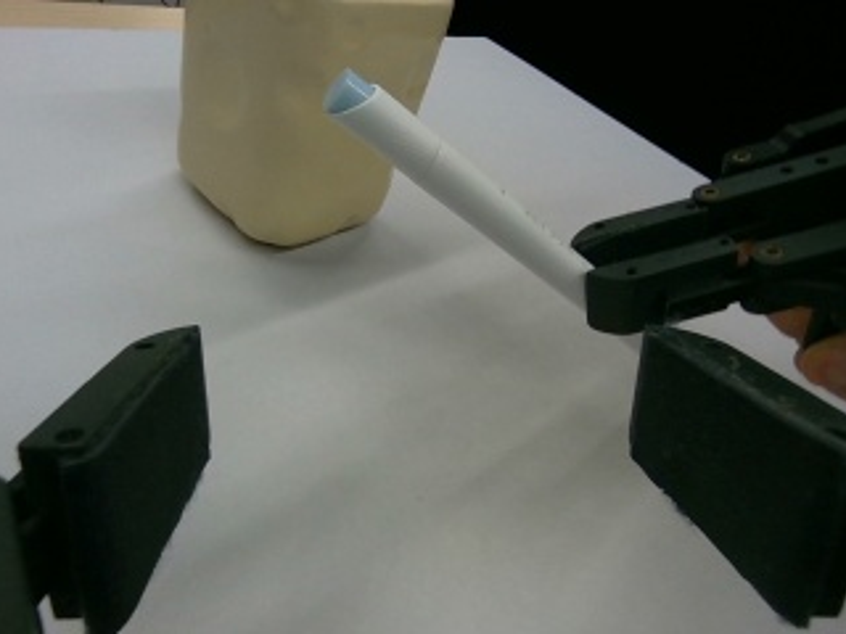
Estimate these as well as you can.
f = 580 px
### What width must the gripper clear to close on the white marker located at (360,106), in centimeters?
1.3

